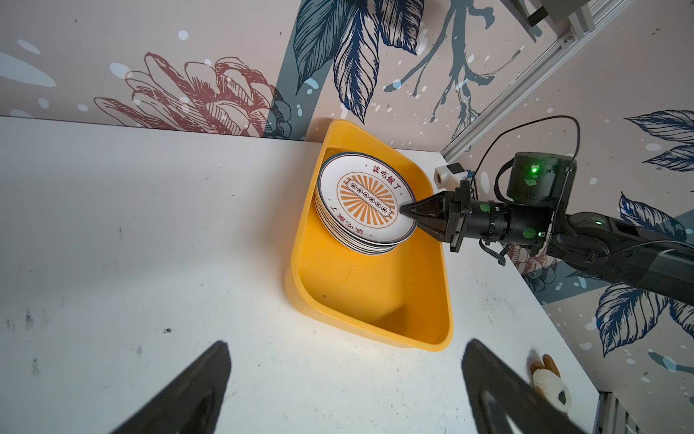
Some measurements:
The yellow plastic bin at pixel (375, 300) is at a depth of 38.2 cm.
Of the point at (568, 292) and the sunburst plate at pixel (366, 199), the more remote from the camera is the point at (568, 292).
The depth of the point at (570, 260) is 30.7 cm.
